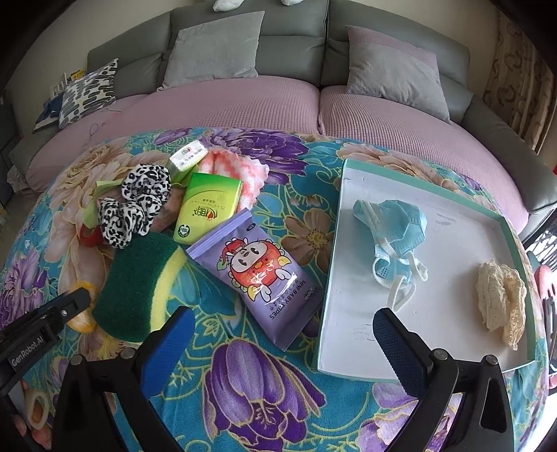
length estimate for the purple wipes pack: 10.0 cm
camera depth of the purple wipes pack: 15.1 cm
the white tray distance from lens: 15.0 cm
